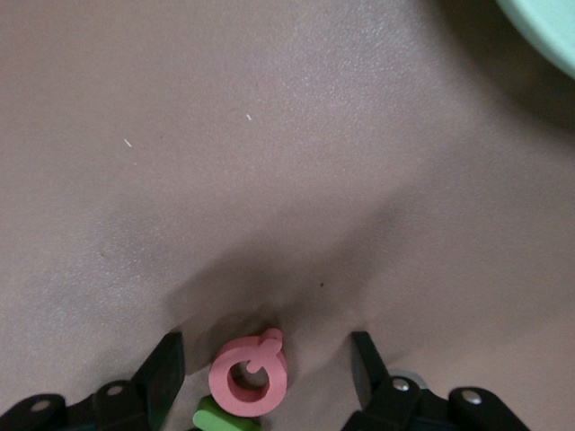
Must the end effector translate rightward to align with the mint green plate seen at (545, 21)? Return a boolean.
True
